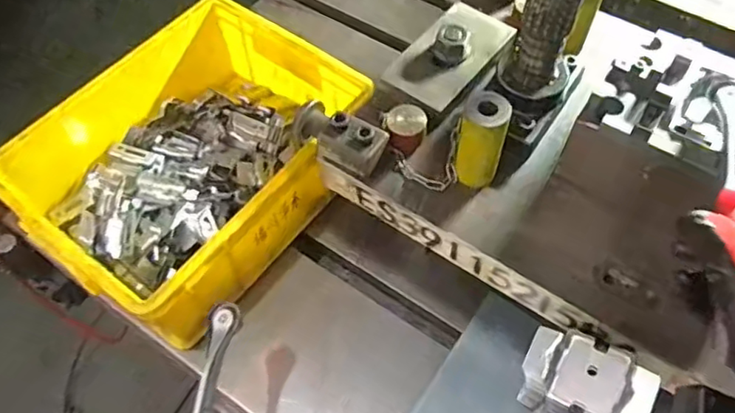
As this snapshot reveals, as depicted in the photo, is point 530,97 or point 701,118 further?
point 530,97

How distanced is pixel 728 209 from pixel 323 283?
41.2cm

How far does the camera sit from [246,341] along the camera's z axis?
0.633m

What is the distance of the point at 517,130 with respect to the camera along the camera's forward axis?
554 mm

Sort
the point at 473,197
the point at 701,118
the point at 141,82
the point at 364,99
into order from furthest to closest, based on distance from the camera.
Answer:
the point at 141,82 → the point at 364,99 → the point at 473,197 → the point at 701,118

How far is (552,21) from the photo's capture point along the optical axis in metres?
0.493

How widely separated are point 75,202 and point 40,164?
55mm

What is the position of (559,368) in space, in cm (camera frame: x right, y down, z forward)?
(14.6, 12.2, 44.2)

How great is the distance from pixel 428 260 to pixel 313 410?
0.203 meters

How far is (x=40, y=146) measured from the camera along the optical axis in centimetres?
63.4

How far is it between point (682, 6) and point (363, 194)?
1.868ft

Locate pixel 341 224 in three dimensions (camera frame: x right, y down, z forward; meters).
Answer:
(-0.030, 0.021, 0.702)

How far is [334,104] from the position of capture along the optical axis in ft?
2.287

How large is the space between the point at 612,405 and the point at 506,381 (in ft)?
0.627

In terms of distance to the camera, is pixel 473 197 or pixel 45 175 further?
pixel 45 175

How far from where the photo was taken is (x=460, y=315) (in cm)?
65.2

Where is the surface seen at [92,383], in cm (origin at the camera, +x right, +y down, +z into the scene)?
(-75.6, 48.8, 165.0)

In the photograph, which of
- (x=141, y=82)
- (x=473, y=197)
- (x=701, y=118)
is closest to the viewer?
(x=701, y=118)

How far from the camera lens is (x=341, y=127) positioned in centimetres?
55.8

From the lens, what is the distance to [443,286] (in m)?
0.661

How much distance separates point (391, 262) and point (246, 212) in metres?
0.193

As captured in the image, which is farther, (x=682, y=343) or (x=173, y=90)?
(x=173, y=90)

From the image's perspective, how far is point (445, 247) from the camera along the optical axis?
55.8 cm
